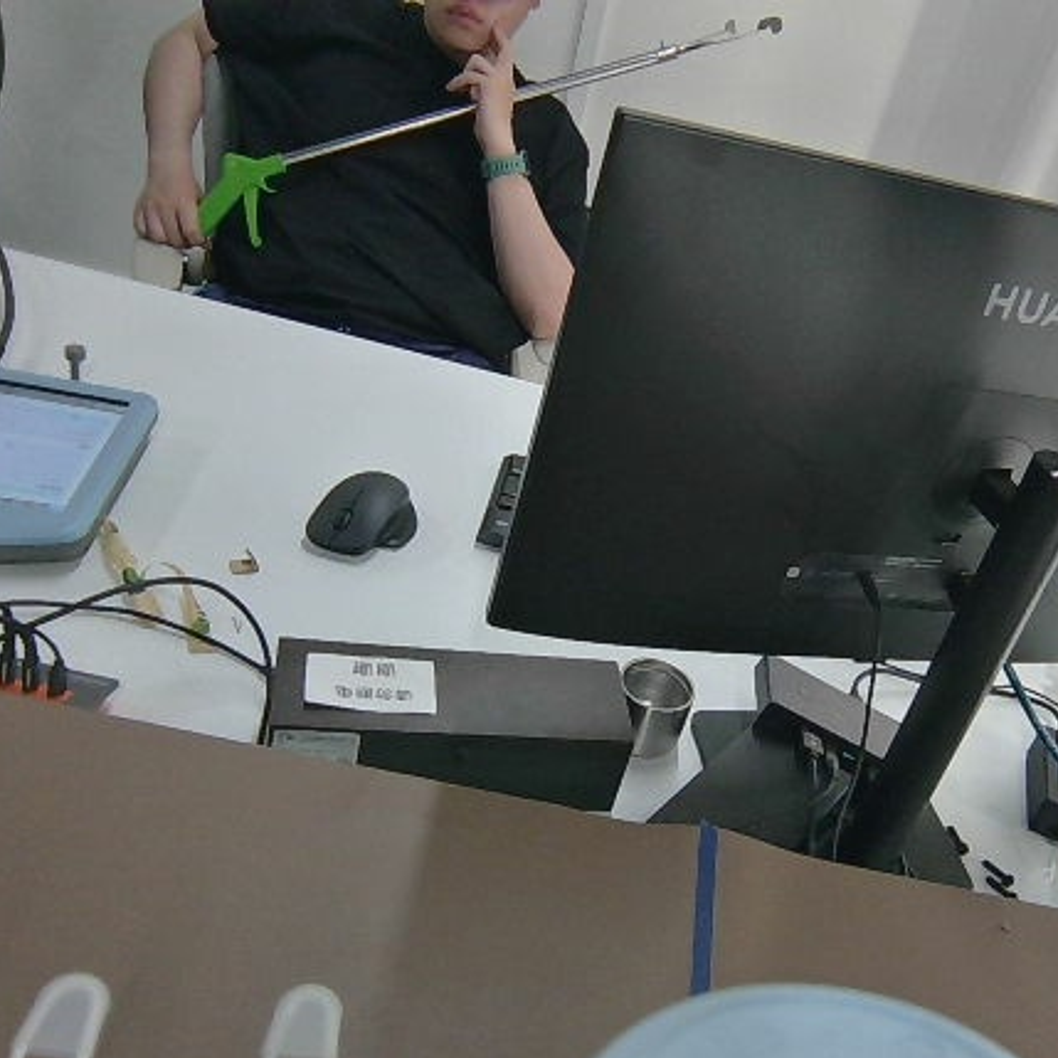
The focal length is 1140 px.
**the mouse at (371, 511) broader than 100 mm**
no

